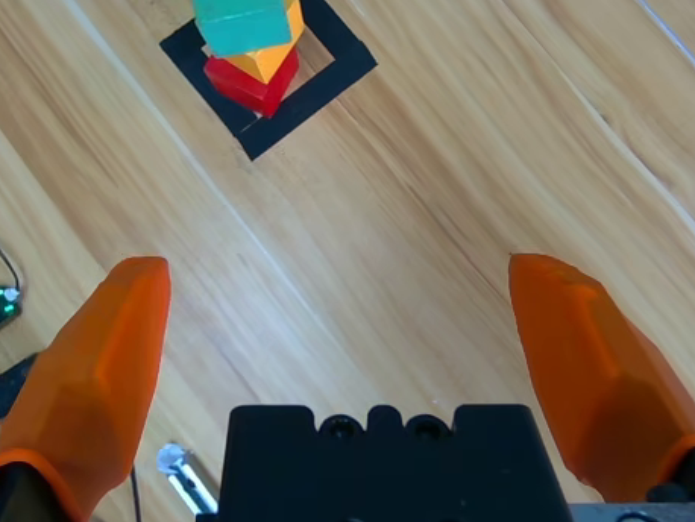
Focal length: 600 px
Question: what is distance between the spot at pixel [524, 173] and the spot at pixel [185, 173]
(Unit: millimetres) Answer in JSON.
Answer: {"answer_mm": 215}

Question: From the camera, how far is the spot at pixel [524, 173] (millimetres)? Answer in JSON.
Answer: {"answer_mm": 376}

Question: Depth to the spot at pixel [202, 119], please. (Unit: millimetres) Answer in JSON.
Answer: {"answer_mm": 379}

